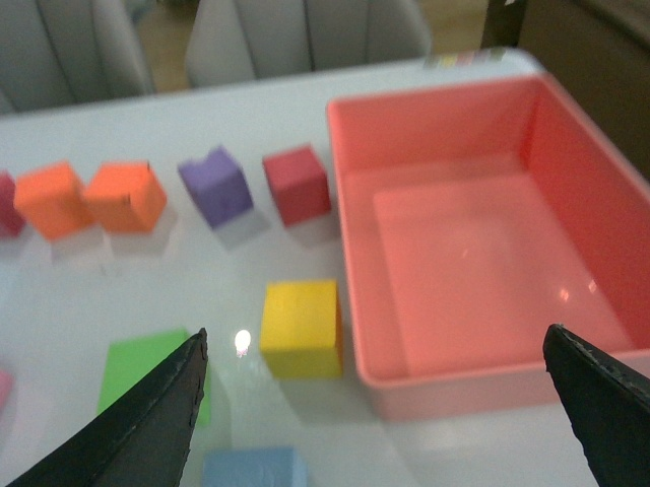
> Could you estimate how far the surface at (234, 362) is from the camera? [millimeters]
In this image, the depth of the surface at (234, 362) is roughly 393mm.
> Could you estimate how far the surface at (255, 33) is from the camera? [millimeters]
In this image, the depth of the surface at (255, 33) is roughly 848mm.
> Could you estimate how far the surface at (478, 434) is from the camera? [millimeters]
In this image, the depth of the surface at (478, 434) is roughly 326mm.
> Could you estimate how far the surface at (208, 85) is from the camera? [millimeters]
In this image, the depth of the surface at (208, 85) is roughly 807mm.
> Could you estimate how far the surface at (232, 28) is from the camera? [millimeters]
In this image, the depth of the surface at (232, 28) is roughly 824mm.
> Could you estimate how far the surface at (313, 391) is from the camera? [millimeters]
In this image, the depth of the surface at (313, 391) is roughly 364mm.
